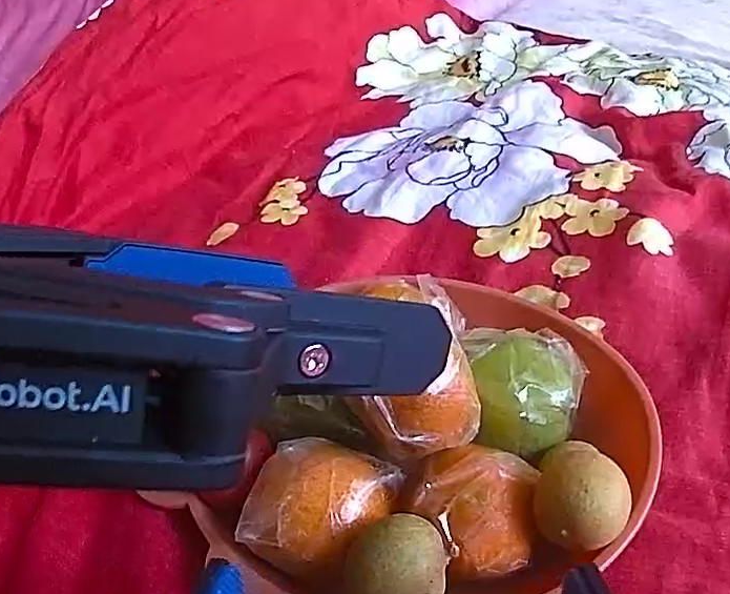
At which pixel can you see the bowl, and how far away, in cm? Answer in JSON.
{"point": [629, 417], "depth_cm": 17.8}

